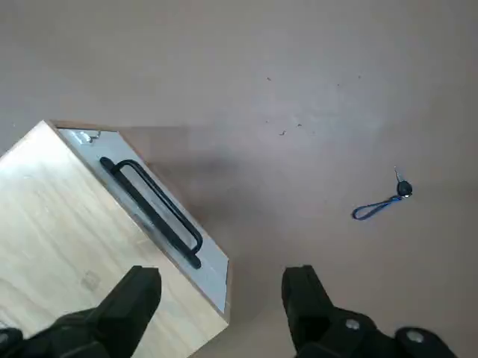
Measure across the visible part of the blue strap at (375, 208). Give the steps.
Actual size ≈ 10.1 cm
Endpoints: (352, 216), (401, 200)
Size in the image = sqrt((401 - 352)^2 + (216 - 200)^2) = 52 px
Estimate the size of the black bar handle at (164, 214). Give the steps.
Actual size ≈ 16.7 cm
Endpoints: (119, 162), (197, 252)
Size in the image = sqrt((197 - 119)^2 + (252 - 162)^2) = 119 px
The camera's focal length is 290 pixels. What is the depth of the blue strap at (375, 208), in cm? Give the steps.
Distance = focal length * actual size / size in the image = 290 * 10.1 / 52 = 56.3 cm
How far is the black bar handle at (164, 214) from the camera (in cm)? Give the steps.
Distance = focal length * actual size / size in the image = 290 * 16.7 / 119 = 40.7 cm
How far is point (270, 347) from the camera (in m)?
0.609
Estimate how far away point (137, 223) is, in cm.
35.8
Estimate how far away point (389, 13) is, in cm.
51.6
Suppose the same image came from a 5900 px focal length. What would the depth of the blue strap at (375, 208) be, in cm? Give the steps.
Distance = focal length * actual size / size in the image = 5900 * 10.1 / 52 = 1146.0 cm
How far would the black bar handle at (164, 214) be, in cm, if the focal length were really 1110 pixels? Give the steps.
Distance = focal length * actual size / size in the image = 1110 * 16.7 / 119 = 155.8 cm
